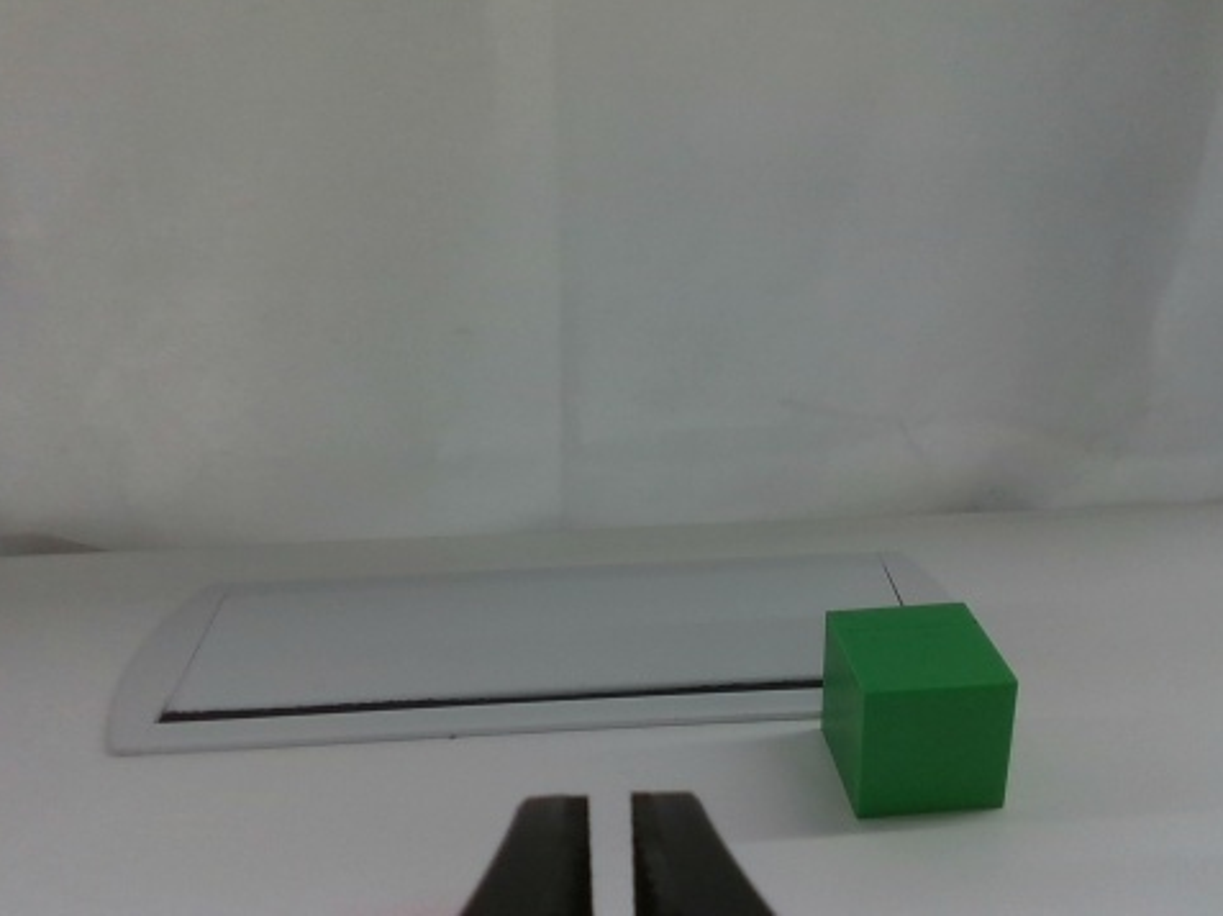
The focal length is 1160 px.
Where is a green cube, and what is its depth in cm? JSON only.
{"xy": [919, 709], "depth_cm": 35.3}
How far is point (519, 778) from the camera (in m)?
0.395
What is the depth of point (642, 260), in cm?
51.8
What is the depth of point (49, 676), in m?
0.463
